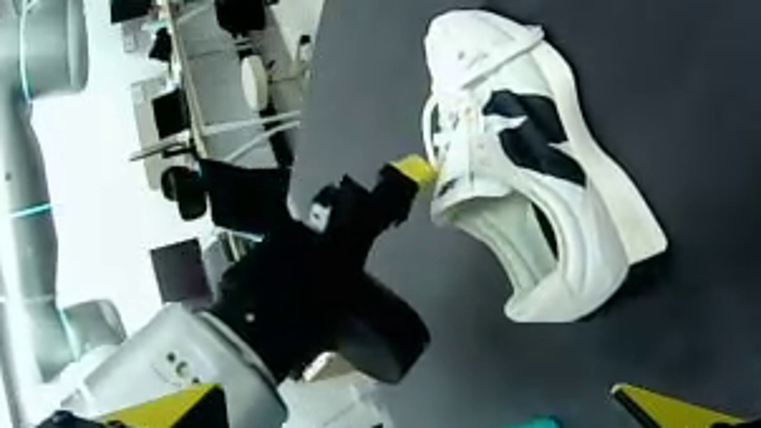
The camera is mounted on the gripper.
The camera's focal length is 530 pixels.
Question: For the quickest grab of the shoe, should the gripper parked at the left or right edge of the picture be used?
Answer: Right

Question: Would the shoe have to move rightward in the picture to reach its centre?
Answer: No

